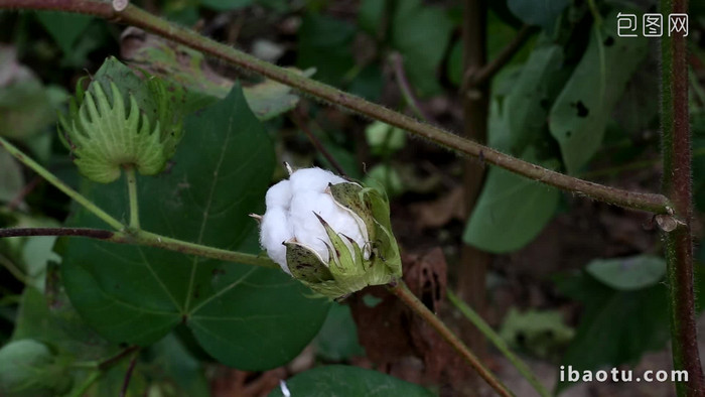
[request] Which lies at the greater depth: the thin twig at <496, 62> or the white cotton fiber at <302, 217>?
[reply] thin twig
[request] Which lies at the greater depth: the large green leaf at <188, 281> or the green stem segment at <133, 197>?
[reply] large green leaf
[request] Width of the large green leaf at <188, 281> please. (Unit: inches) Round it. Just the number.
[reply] 4
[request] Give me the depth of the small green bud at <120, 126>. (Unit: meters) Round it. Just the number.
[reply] 0.44
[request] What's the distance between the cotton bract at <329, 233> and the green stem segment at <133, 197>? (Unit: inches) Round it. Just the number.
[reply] 4
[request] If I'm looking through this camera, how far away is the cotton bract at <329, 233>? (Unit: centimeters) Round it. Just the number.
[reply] 40
